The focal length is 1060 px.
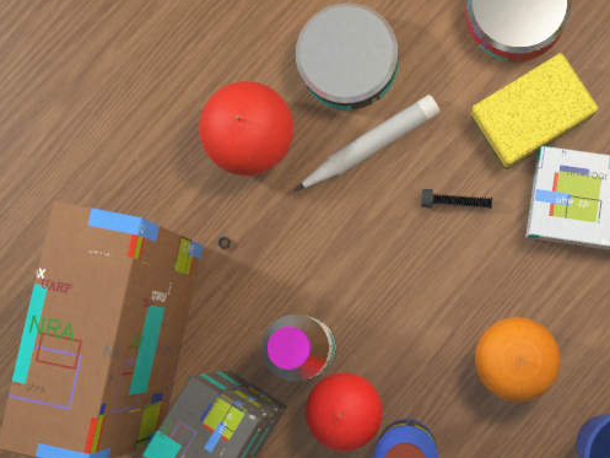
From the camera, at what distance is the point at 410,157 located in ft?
2.930

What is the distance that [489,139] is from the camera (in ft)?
2.858

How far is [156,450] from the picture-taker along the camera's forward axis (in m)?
0.730

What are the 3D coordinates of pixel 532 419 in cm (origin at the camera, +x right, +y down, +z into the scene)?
(18.4, 15.4, 86.0)

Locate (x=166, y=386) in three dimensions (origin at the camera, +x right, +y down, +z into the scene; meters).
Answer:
(-0.112, 0.127, 0.868)

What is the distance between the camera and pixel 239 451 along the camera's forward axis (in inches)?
28.53

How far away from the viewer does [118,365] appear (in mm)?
716

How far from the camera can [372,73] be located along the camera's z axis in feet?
2.849

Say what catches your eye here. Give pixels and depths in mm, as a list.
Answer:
- bolt [452, 200]: 874 mm
- can [517, 6]: 862 mm

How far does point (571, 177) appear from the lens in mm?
848

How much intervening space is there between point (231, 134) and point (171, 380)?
0.688 feet

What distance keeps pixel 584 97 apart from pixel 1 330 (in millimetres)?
524

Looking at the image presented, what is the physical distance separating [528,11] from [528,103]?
0.250 feet

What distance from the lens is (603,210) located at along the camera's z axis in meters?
0.843
